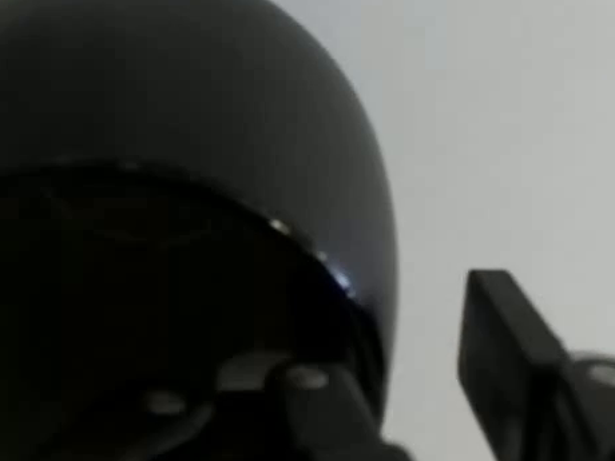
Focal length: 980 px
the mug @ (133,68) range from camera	6 inches
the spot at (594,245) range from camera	10 inches
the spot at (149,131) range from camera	5 inches
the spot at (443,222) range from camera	10 inches
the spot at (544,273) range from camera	10 inches
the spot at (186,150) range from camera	5 inches
